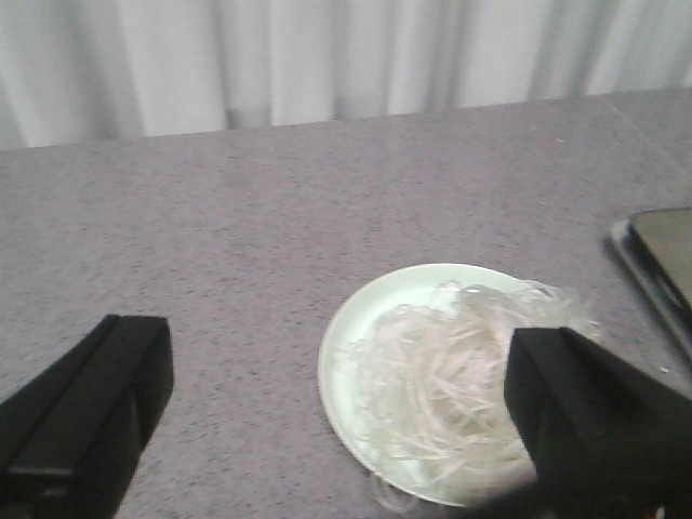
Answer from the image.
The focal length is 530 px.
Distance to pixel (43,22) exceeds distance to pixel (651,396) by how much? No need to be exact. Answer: Approximately 47 cm.
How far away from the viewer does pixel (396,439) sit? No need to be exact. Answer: 30 cm.
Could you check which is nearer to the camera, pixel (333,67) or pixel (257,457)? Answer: It's pixel (257,457).
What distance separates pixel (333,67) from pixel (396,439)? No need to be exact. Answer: They're about 46 cm apart.
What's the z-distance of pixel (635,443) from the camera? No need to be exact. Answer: 7 cm from the camera.
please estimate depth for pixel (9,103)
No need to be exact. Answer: I'd estimate 60 cm.
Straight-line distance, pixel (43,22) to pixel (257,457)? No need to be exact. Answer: They're about 49 cm apart.
